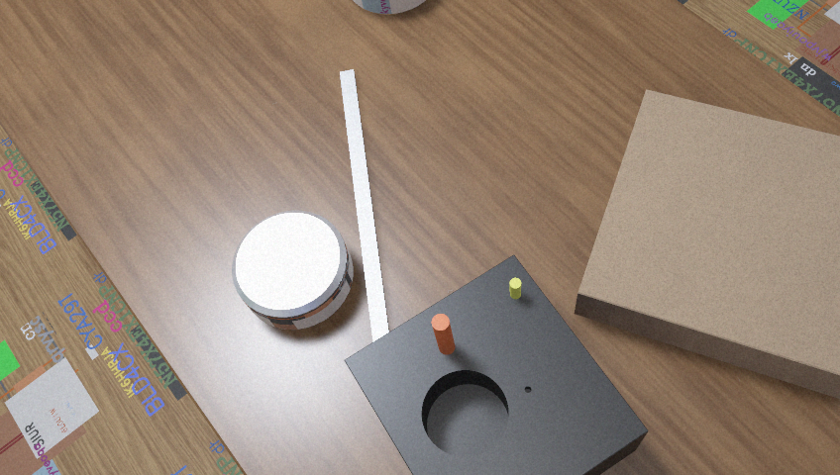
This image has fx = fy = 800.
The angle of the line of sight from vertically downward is 27°.
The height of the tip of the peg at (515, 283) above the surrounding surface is 2 cm.
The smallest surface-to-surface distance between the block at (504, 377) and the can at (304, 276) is 6 cm.
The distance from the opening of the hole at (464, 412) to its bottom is 3 cm.
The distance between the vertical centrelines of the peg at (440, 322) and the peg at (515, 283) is 6 cm.
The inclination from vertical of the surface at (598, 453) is 90°.
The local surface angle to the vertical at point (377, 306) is 90°.
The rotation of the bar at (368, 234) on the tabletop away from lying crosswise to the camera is 82°.
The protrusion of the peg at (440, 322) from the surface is 5 cm.
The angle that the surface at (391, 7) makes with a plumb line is 0°.
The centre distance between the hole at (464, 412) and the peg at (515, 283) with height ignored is 8 cm.
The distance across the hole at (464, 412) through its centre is 5 cm.
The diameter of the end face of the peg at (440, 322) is 1 cm.
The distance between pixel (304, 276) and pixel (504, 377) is 16 cm.
